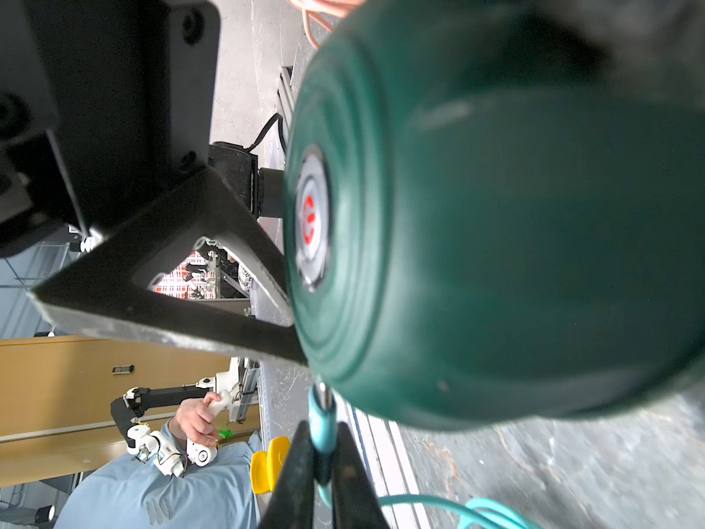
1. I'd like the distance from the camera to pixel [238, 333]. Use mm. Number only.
84
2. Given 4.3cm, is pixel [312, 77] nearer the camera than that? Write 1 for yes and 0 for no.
0
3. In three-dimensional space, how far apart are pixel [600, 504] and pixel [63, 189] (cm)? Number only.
20.4
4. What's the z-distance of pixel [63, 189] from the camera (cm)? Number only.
7.5
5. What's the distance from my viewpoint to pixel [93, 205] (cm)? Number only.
8.1
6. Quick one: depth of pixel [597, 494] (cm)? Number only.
11.9
